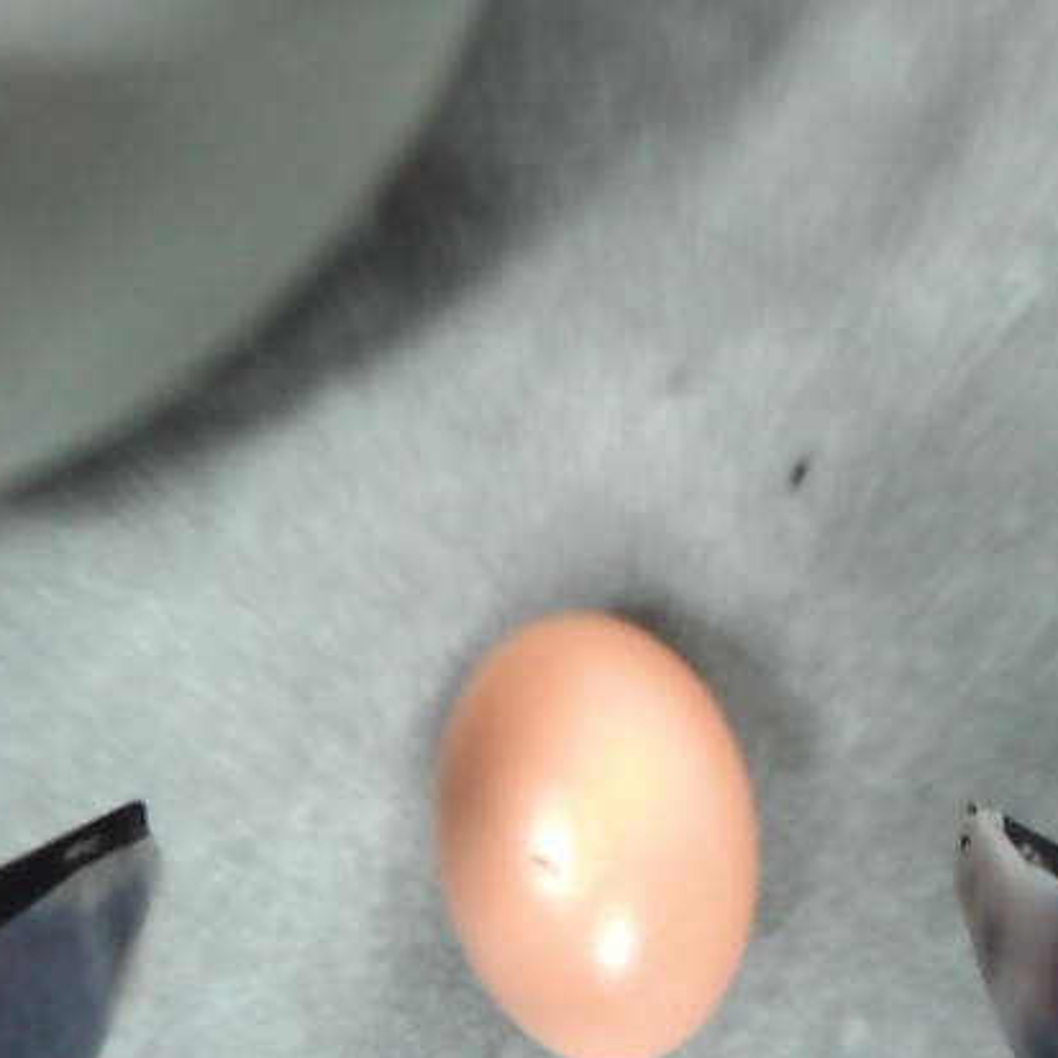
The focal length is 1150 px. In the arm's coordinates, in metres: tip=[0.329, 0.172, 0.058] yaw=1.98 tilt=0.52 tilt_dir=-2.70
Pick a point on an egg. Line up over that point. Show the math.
Egg: pixel (598, 831)
Spot straight below the gripper: (563, 828)
Gap right in the image ≈ 0.004 m
Gap up in the image ≈ -0.001 m
Image right, in the arm's axes = (cos(yaw), sin(yaw)) = (cos(1.98), sin(1.98)) = (-0.398, 0.917)
Image up, in the arm's axes = (-sin(yaw), cos(yaw)) = (-0.917, -0.398)
Move = gap right × image right + gap up × image up = 0.004 × (-0.398, 0.917) + (-0.001) × (-0.917, -0.398) = (-0.001, 0.004) m
Goal = tip + move = (0.329, 0.172) + (-0.001, 0.004) = (0.328, 0.176) m
Distance to move = √((-0.001)² + 0.004²) = 0.004 m
Lined up to begin with (within 0.02 m)? 0.004 < 0.02, so yes
